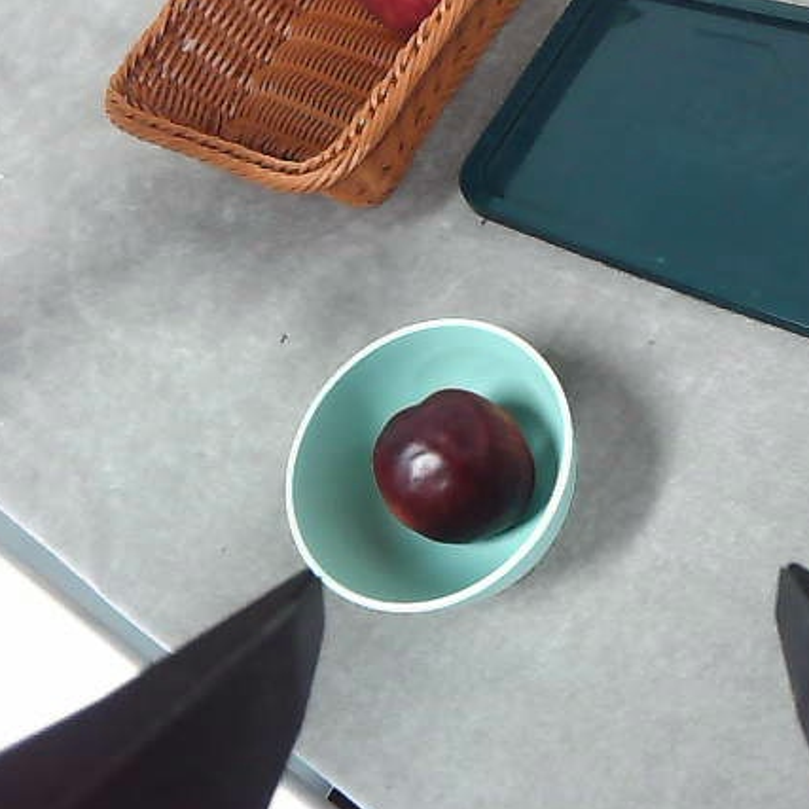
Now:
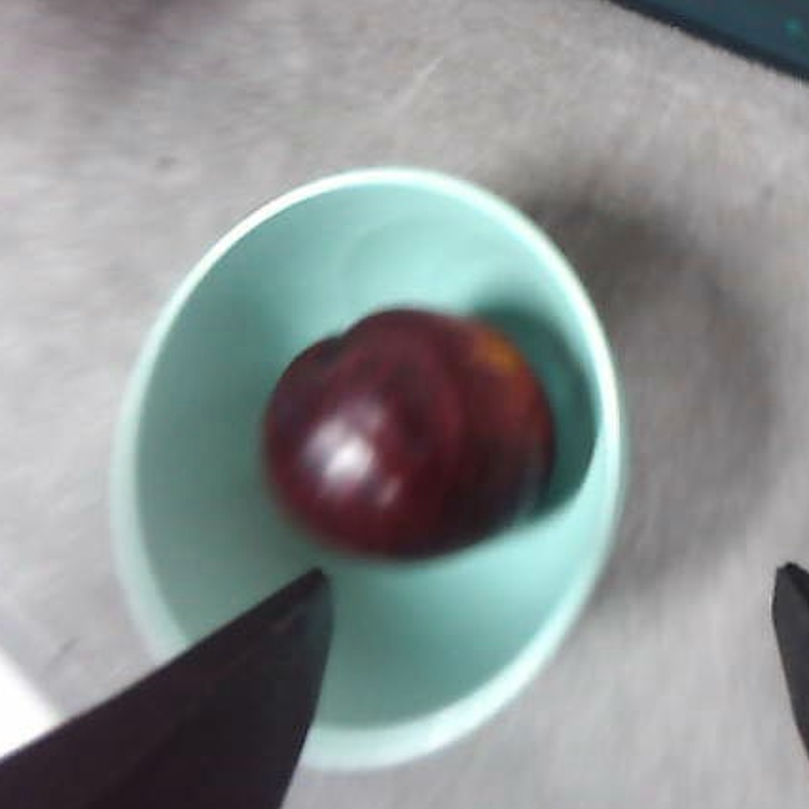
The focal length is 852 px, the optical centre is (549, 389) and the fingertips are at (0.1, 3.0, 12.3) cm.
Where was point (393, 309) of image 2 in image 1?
[449, 389]
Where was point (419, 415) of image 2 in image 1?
[465, 437]
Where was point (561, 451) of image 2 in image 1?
[538, 482]
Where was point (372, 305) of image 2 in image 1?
[435, 390]
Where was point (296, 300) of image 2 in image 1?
[386, 396]
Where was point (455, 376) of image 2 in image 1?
[485, 419]
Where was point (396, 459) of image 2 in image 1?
[451, 460]
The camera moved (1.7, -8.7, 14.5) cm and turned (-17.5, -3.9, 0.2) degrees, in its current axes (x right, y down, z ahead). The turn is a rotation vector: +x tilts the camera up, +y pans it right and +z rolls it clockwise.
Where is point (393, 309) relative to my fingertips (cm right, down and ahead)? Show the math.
Match in image 1: (449, 389)
Lens distortion: small
With the camera's turn undone = (449, 389) rotated by (17.5, 3.9, -0.2) degrees = (504, 121)
Disparity in y = 121 - 309 = -188 px
Pixels from centre = 121 - 389 = -268 px
Depth = (focal length * move down - pixels from centre * move ahead) / disparity = (852 * (-8.7) - (-268) * 14.5) / (-188) = (-7412.4 - (-3886)) / (-188) = -3526.4 / (-188) = 18.8 cm
Right of the camera = (x - centre x) * depth / focal length = (393 - 549) * 18.8 / 852 = -3.4 cm
Down from the camera = (y - centre y) * depth / focal length = (309 - 389) * 18.8 / 852 = -1.8 cm
From the fingertips = (right, down, depth) - fingertips = (-3.4, -1.8, 18.8) - (0.1, 3.0, 12.3) = (-3.5, -4.8, 6.5) cm
If I closed now, would that point be between the fingertips? no
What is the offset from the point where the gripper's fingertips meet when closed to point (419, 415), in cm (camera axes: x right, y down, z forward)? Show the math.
Match in image 1: (465, 437)
Lens distortion: small
With the camera's turn undone = (465, 437) rotated by (17.5, 3.9, -0.2) degrees = (522, 173)
Disparity in y = 173 - 415 = -242 px
Pixels from centre = 173 - 389 = -216 px
Depth = (focal length * move down - pixels from centre * move ahead) / disparity = (852 * (-8.7) - (-216) * 14.5) / (-242) = (-7412.4 - (-3132)) / (-242) = -4280.4 / (-242) = 17.7 cm
Right of the camera = (x - centre x) * depth / focal length = (419 - 549) * 17.7 / 852 = -2.7 cm
Down from the camera = (y - centre y) * depth / focal length = (415 - 389) * 17.7 / 852 = 0.5 cm
From the fingertips = (right, down, depth) - fingertips = (-2.7, 0.5, 17.7) - (0.1, 3.0, 12.3) = (-2.8, -2.5, 5.4) cm
If I closed now, would that point be between the fingertips? no
